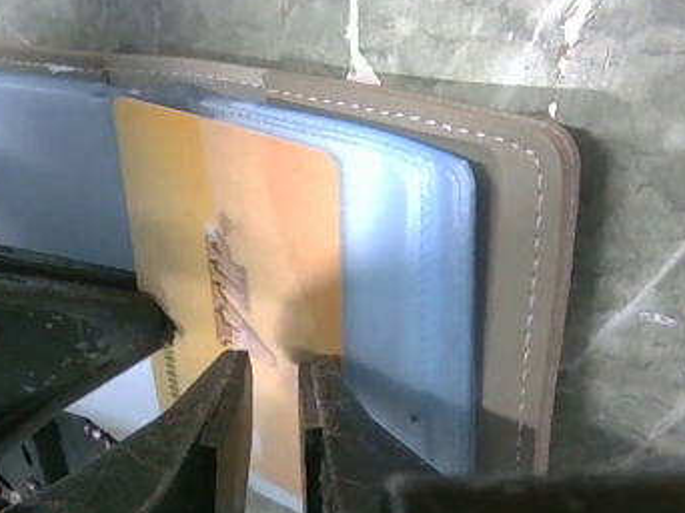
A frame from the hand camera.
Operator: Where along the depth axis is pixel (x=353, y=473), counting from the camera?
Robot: 0.087 meters.
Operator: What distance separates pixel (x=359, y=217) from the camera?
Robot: 0.124 meters.
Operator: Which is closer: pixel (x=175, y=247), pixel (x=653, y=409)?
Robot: Pixel (x=653, y=409).
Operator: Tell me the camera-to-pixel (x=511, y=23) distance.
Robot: 0.104 meters.
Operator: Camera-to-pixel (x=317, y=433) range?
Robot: 0.102 meters.
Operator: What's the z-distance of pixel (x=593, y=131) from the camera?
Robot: 0.102 meters.
